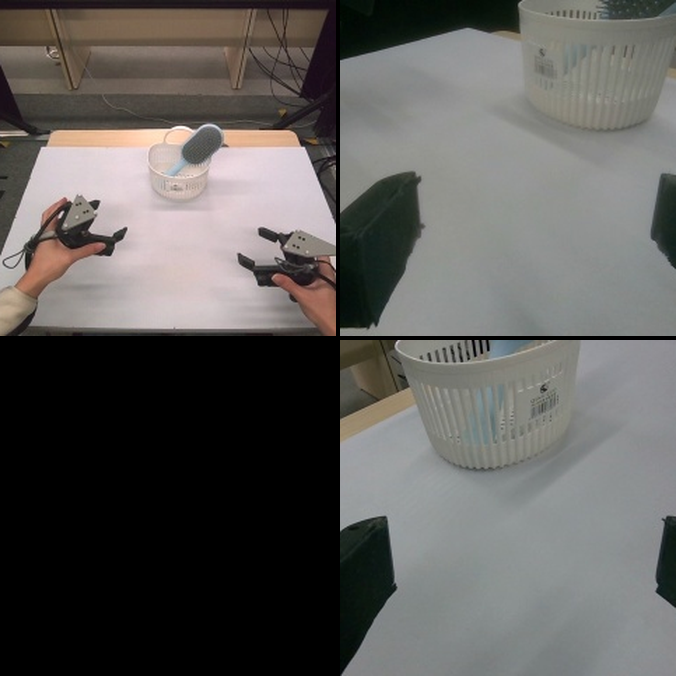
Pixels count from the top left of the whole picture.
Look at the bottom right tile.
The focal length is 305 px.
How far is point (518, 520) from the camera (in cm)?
24.2
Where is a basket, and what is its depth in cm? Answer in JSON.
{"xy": [498, 403], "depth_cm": 22.8}
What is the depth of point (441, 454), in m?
0.29
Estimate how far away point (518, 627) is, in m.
0.18
